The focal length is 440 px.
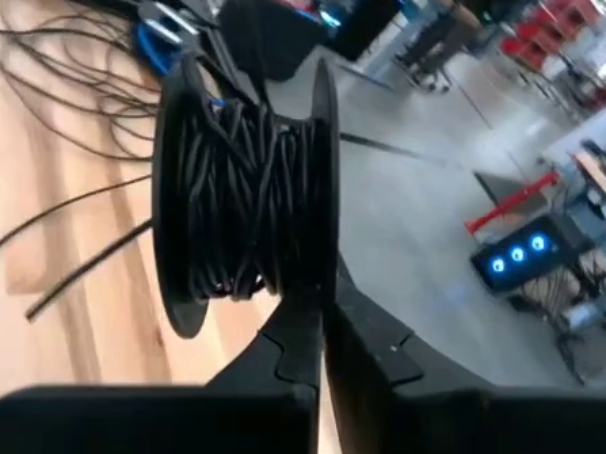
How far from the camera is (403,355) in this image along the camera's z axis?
2.58 inches

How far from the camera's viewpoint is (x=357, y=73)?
10.568 ft

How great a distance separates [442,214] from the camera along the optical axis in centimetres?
278.2

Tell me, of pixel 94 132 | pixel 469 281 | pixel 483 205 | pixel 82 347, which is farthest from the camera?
pixel 483 205

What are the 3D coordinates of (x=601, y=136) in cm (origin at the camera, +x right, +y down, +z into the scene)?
(325.3, -99.5, 492.3)

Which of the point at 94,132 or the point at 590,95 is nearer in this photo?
the point at 94,132

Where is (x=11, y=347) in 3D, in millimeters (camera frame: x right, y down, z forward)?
(-157, 65, 228)

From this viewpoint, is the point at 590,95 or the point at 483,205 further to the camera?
the point at 590,95

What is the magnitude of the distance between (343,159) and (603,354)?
2.195 meters

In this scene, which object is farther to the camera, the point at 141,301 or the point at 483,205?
the point at 483,205

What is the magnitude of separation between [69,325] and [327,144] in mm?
221

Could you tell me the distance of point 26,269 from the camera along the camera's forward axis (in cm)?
25.4

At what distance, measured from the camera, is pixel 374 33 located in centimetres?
318.7

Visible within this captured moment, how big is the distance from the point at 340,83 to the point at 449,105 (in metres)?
1.724

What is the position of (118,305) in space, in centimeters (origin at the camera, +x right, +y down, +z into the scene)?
(-12.0, 5.1, 27.9)

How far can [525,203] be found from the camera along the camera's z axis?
3.146 m

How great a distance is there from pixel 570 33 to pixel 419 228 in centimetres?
412.0

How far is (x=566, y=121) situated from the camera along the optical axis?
540.4cm

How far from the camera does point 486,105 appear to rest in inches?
198.36

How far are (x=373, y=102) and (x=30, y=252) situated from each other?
10.007ft

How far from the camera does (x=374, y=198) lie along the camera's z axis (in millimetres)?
2350

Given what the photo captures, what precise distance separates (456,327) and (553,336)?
110.5 centimetres

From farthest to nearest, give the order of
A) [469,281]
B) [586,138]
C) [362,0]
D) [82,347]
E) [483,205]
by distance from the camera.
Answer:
[586,138] → [483,205] → [362,0] → [469,281] → [82,347]
